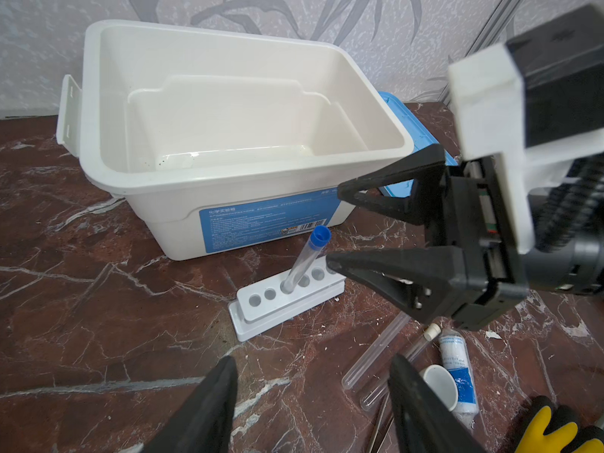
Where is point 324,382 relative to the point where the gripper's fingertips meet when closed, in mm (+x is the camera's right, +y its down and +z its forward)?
(25, 126, 212)

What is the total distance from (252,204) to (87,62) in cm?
19.2

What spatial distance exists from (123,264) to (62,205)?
119 millimetres

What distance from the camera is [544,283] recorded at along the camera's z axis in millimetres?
142

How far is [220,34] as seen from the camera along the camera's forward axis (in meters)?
0.33

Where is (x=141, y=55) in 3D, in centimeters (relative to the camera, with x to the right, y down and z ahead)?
(-19.4, -19.5, 31.8)

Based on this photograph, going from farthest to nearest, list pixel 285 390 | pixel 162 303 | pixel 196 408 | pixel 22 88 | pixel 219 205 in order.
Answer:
1. pixel 22 88
2. pixel 162 303
3. pixel 285 390
4. pixel 219 205
5. pixel 196 408

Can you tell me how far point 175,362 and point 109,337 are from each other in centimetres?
7.6

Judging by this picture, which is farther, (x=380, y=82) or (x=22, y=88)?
(x=380, y=82)

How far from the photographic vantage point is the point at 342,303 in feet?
1.19

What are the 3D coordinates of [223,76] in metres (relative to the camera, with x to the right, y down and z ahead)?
(-0.111, -0.202, 0.370)

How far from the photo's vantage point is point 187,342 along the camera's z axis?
0.979 feet

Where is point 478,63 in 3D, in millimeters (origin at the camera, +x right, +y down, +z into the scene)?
(68, -58, 94)

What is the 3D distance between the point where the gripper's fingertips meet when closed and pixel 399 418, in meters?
0.03

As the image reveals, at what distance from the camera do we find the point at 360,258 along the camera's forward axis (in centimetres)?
15.6

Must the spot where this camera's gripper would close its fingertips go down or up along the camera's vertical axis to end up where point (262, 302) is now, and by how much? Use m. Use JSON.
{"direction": "down", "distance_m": 0.029}

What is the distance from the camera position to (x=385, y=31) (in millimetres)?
580

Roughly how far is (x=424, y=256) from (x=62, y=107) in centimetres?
32.0

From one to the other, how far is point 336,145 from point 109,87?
30.4 centimetres

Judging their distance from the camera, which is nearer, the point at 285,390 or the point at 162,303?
the point at 285,390

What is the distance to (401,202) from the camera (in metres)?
0.21

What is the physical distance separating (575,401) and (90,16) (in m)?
0.89

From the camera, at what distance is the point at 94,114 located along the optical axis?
21.4 cm

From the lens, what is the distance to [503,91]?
8.3 centimetres

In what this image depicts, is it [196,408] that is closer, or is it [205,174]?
[196,408]

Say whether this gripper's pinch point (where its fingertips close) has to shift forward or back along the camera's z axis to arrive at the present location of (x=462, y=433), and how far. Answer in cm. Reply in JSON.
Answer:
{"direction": "back", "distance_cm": 3.6}

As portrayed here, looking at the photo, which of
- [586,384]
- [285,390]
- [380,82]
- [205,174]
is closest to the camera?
[205,174]
